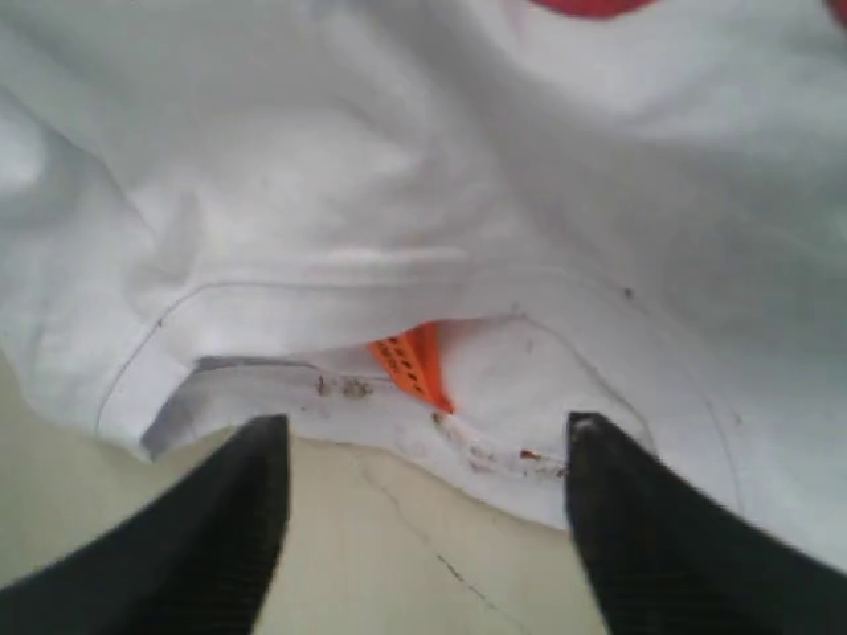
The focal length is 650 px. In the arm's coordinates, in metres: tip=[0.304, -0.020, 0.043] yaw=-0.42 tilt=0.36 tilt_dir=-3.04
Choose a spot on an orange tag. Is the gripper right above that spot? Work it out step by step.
Orange tag: at (410, 357)
Where the gripper would land: (489, 319)
Offset right in the picture ≈ -0.017 m
Offset up in the picture ≈ -0.010 m
Picture right, in the arm's axes = (cos(yaw), sin(yaw)) = (cos(-0.42), sin(-0.42)) = (0.913, -0.408)
Picture up, in the arm's axes = (-sin(yaw), cos(yaw)) = (0.408, 0.913)
Move = offset right × picture right + offset up × picture up = -0.017 × (0.913, -0.408) + (-0.010) × (0.408, 0.913) = (-0.020, -0.002) m
New position = tip + move = (0.304, -0.020) + (-0.020, -0.002) = (0.284, -0.022) m
Length of the move = √((-0.020)² + (-0.002)²) = 0.02010 m
Lined up (within 0.02 m)? 0.02010 ≥ 0.02, so no
